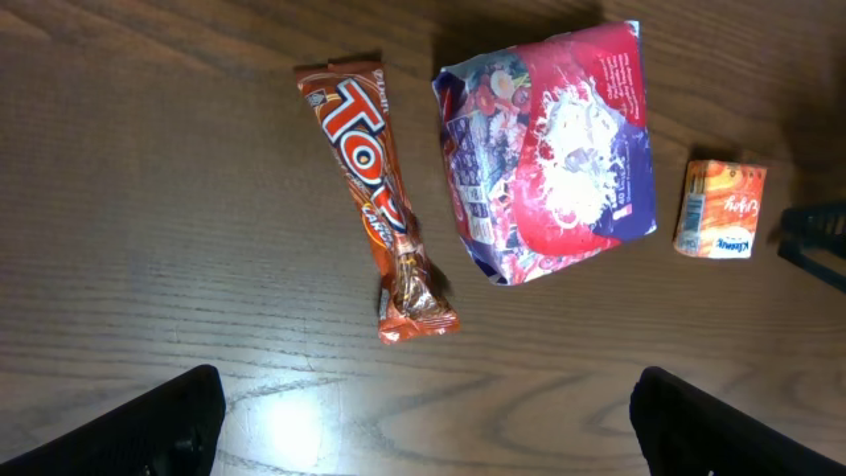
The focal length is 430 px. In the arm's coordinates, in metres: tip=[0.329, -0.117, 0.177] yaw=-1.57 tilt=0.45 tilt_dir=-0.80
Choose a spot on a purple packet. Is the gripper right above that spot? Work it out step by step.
Purple packet: pixel (549, 152)
Where the gripper would land: (328, 249)
Error right in the picture ≈ 0.110 m
Error up in the picture ≈ 0.060 m
Picture right, in the arm's axes = (cos(yaw), sin(yaw)) = (cos(-1.57), sin(-1.57)) = (0.001, -1.000)
Picture up, in the arm's axes = (-sin(yaw), cos(yaw)) = (1.000, 0.001)
Move = error right · picture right + error up · picture up = 0.110 · (0.001, -1.000) + 0.060 · (1.000, 0.001) = (0.060, -0.110) m
New position = tip + move = (0.329, -0.117) + (0.060, -0.110) = (0.389, -0.227) m
Length of the move = √(0.060² + (-0.110)²) = 0.125 m
Lined up (within 0.02 m)? 0.125 ≥ 0.02, so no
